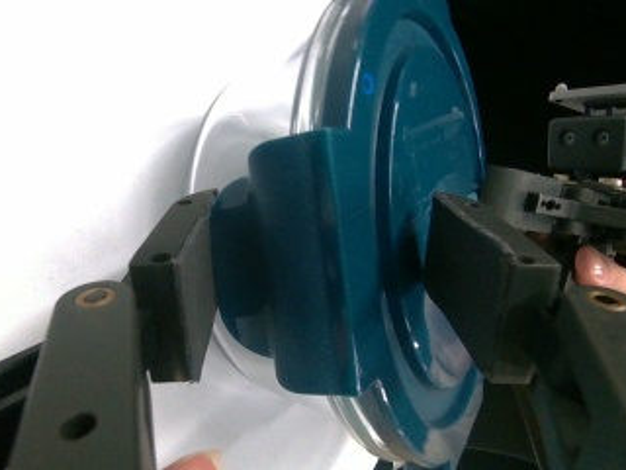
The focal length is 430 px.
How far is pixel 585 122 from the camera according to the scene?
0.814 ft

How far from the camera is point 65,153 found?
0.12 m

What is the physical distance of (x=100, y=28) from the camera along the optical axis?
13.6cm

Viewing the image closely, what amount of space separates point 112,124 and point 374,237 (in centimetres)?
9.4

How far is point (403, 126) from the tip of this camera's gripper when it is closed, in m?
0.03

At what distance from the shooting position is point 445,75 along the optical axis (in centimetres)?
14.7

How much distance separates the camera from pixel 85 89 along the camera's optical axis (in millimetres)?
127

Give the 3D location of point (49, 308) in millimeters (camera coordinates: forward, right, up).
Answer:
(107, -68, -19)

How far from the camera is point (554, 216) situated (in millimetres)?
187

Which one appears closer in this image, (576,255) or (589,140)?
(576,255)

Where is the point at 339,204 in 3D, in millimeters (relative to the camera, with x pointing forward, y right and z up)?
(81, 5, 6)

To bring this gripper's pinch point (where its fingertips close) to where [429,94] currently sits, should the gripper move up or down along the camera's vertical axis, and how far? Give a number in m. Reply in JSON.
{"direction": "up", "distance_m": 0.038}

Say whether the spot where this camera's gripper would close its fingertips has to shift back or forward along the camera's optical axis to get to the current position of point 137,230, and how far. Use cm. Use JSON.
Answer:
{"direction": "forward", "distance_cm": 2.4}

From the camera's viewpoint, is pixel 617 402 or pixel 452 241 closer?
pixel 617 402

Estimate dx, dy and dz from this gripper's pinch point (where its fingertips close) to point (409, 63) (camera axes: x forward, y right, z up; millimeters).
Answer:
(5, 25, 41)

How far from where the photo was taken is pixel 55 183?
0.11m

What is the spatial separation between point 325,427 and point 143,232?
0.378 ft

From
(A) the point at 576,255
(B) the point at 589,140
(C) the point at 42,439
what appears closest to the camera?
(C) the point at 42,439

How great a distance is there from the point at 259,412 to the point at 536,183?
14.3cm

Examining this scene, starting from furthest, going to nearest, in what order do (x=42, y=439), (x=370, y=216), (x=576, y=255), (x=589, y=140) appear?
(x=589, y=140) → (x=576, y=255) → (x=370, y=216) → (x=42, y=439)

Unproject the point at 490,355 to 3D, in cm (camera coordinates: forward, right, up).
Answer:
(8.1, 3.3, -2.3)

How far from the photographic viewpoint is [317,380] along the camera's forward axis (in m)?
0.09

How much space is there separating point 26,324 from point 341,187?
0.09 metres

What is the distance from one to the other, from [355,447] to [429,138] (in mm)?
146

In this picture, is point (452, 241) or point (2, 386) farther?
point (452, 241)

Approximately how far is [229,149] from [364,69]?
0.08m

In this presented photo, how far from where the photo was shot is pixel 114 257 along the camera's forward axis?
0.12 metres
